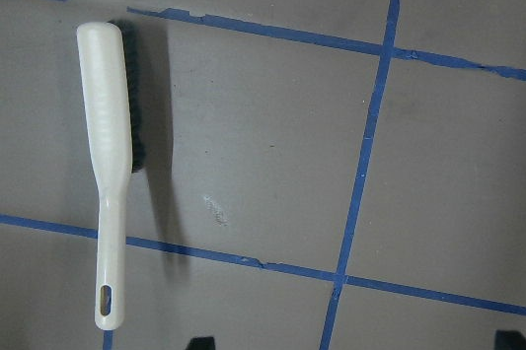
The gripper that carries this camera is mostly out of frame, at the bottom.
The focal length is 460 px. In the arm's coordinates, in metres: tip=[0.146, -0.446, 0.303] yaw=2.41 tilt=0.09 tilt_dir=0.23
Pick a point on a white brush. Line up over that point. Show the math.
White brush: at (108, 159)
Where the gripper would land: (345, 180)
Error right in the picture ≈ -0.217 m
Error up in the picture ≈ 0.034 m
Picture right, in the arm's axes = (cos(yaw), sin(yaw)) = (cos(2.41), sin(2.41)) = (-0.744, 0.668)
Picture up, in the arm's axes = (-sin(yaw), cos(yaw)) = (-0.668, -0.744)
Move = error right × picture right + error up × picture up = -0.217 × (-0.744, 0.668) + 0.034 × (-0.668, -0.744) = (0.139, -0.170) m
Goal = tip + move = (0.146, -0.446) + (0.139, -0.170) = (0.285, -0.616) m
Distance to move = √(0.139² + (-0.170)²) = 0.220 m
Lined up to begin with (within 0.02 m)? 0.220 ≥ 0.02, so no
